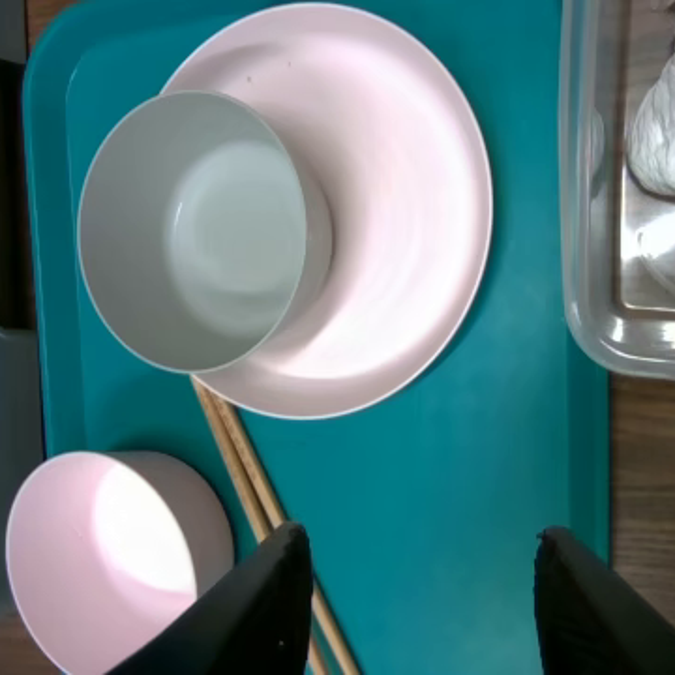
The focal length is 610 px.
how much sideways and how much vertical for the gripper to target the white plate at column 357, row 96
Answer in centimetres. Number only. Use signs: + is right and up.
(-3.1, 5.5)
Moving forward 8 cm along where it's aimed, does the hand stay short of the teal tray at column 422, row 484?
yes
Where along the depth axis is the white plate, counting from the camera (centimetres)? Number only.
28.2
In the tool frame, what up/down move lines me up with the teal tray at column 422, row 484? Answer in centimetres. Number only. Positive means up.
-11.3
